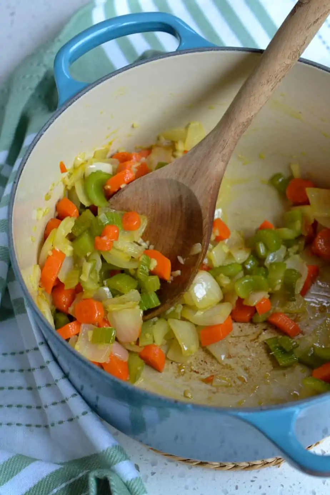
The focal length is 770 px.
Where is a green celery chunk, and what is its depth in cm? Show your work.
Position in the image: (97, 187)
Endpoints: (97, 170), (97, 206)
Size in pixels = 206 - 170 = 36 px
Physical size ~ 2.6 cm
Depth = focal length * physical size / size in pixels = 770 * 2.6 / 36 = 55.6 cm
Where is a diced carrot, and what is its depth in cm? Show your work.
Position in the image: (51, 270)
Endpoints: (45, 290), (58, 251)
Size in pixels = sqrt((58 - 45)**2 + (290 - 251)**2) = 41 px
Physical size ~ 2.8 cm
Depth = focal length * physical size / size in pixels = 770 * 2.8 / 41 = 52.6 cm
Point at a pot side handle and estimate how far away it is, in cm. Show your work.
Position in the image: (111, 34)
Endpoints: (54, 66), (181, 20)
Size in pixels = sqrt((181 - 54)**2 + (66 - 20)**2) = 135 px
Physical size ~ 9.4 cm
Depth = focal length * physical size / size in pixels = 770 * 9.4 / 135 = 53.6 cm
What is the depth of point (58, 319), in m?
0.533
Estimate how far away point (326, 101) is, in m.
0.565
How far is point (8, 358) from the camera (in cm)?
53.4
